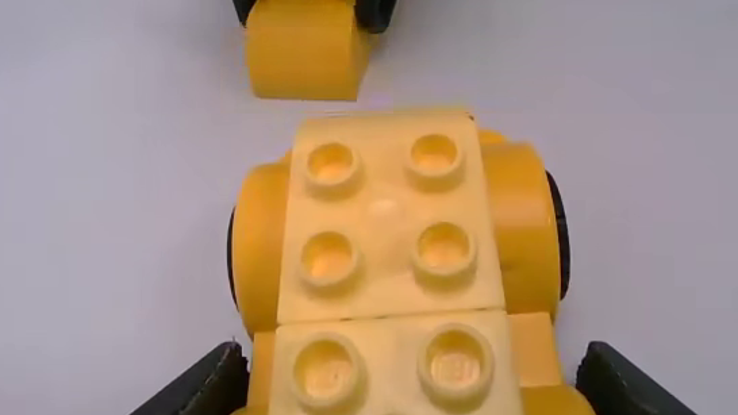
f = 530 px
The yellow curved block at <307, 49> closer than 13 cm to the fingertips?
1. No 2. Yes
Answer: 2
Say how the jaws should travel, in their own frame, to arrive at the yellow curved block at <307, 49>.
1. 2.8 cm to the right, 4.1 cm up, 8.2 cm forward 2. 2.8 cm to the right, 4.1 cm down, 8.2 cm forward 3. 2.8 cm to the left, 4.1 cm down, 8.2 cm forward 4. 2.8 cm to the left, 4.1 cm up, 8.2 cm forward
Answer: 4
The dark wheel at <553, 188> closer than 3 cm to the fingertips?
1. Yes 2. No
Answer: 2
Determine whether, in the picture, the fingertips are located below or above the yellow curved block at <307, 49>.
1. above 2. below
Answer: 2
